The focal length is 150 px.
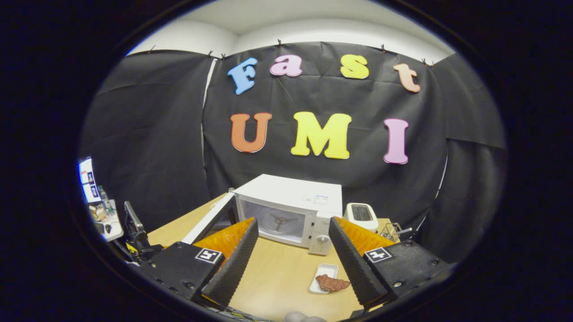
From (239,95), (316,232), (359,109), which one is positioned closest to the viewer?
(316,232)

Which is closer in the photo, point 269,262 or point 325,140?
point 269,262

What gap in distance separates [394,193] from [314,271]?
0.730 metres

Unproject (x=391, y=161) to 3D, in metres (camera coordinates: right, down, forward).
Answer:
(0.636, -0.022, 0.709)

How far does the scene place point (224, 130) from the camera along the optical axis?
1022 mm

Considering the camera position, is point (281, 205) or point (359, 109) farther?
point (359, 109)

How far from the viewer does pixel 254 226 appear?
13.2 cm

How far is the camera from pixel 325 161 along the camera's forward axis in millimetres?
870

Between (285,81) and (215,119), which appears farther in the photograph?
(215,119)

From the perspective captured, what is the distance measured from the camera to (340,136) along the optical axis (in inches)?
32.48

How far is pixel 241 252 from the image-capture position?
0.282 feet

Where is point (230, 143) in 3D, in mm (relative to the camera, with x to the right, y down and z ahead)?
(-446, -181, 1032)

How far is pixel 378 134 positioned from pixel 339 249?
85.4 cm

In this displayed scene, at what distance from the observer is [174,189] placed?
804 mm

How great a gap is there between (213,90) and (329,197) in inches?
51.03

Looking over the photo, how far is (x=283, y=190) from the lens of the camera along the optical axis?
562 mm

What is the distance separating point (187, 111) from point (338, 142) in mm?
1126

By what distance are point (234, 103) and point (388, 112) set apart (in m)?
1.101

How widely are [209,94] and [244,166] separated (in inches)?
32.32

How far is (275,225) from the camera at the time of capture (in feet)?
1.954

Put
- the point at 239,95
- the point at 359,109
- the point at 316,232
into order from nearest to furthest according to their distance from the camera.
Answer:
the point at 316,232, the point at 359,109, the point at 239,95

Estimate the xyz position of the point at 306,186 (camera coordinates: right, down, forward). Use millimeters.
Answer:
(82, 108, 611)

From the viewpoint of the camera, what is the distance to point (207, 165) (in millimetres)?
1123
